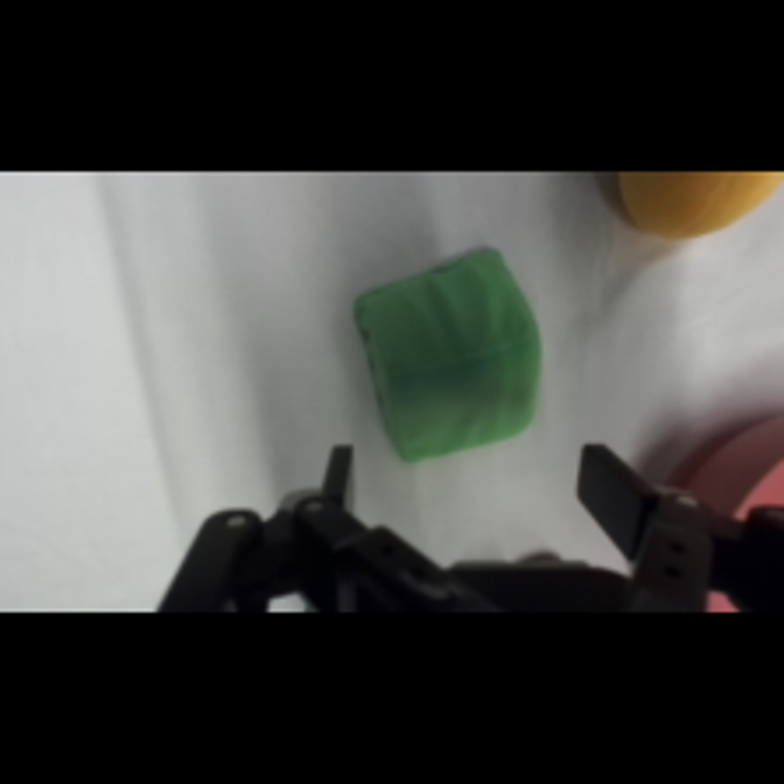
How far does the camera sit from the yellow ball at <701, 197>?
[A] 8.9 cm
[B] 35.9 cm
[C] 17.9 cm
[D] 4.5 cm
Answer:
[C] 17.9 cm
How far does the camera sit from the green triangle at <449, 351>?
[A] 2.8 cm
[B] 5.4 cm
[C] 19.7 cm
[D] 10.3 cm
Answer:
[C] 19.7 cm
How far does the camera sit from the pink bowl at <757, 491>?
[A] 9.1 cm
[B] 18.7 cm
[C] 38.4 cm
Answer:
[B] 18.7 cm
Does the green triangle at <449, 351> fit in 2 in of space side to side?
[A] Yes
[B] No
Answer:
[B] No
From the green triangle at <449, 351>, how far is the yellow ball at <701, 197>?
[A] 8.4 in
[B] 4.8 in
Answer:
[B] 4.8 in
